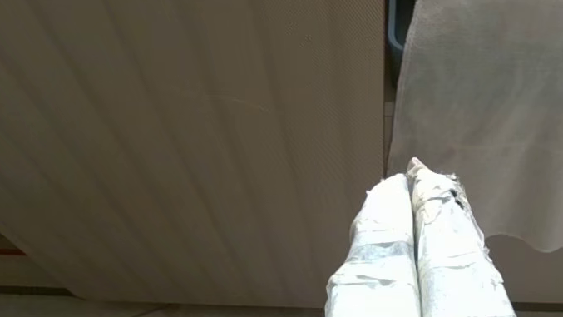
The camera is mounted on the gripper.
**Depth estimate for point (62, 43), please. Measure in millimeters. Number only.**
378

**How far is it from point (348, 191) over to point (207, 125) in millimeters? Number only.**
134

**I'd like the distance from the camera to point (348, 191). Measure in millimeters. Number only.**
468

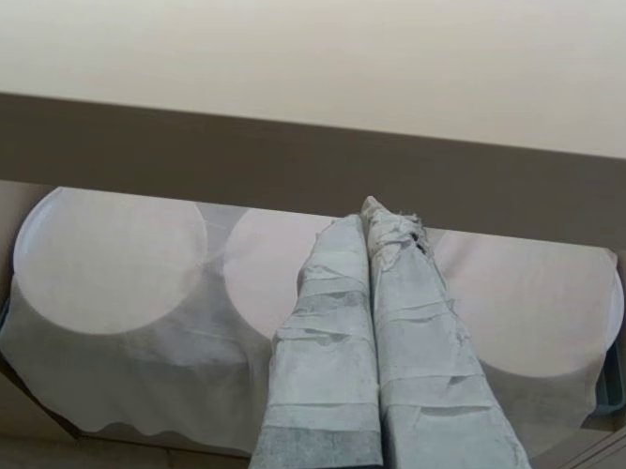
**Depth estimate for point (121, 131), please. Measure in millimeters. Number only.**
359

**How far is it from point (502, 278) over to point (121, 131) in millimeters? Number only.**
555

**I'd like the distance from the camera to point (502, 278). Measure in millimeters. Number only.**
768

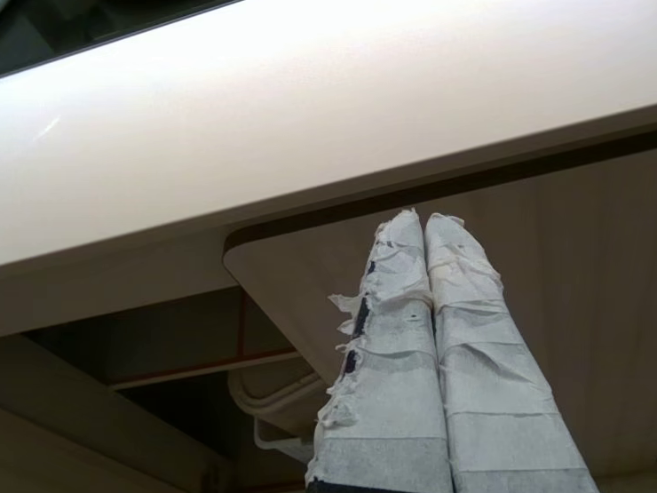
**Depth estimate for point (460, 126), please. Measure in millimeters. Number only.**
384

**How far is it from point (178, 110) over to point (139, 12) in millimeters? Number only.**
204

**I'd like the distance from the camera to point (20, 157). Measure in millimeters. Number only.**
546

